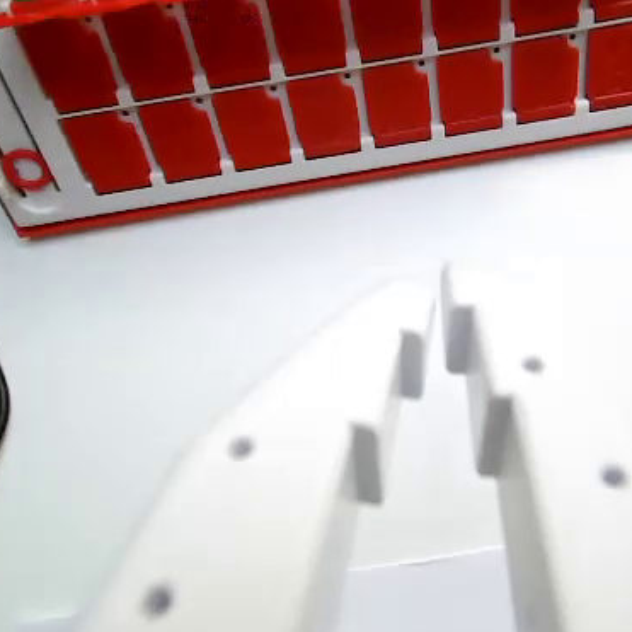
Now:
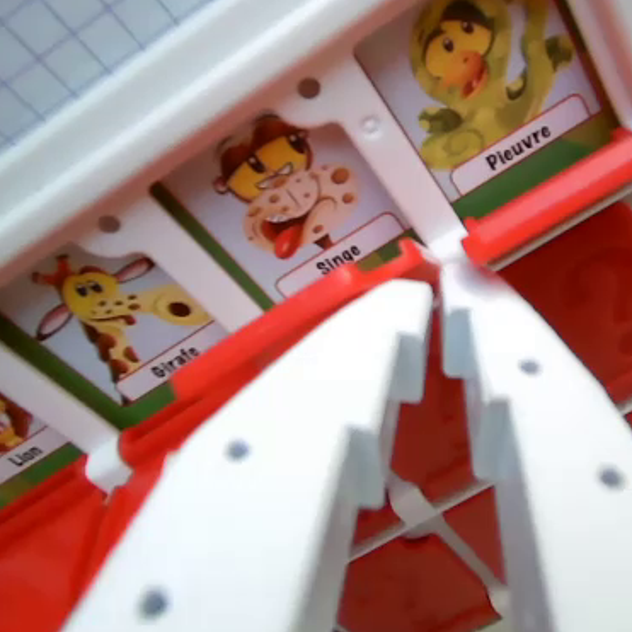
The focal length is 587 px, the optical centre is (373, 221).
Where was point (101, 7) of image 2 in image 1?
out of view
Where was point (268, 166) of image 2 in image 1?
out of view
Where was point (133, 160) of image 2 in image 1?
out of view
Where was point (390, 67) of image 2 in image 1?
out of view
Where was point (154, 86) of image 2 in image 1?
out of view
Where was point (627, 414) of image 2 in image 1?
[607, 29]
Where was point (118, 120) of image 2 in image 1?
out of view
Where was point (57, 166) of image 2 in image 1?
out of view
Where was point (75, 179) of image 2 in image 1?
out of view
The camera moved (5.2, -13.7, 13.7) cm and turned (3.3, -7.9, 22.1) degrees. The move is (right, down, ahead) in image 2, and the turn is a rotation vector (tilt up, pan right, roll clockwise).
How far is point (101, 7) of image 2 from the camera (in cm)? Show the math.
In image 1: out of view, so can't triangulate
Depth ≈ 6.5 cm
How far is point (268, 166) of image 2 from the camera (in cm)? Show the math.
In image 1: out of view, so can't triangulate
Depth ≈ 8.0 cm
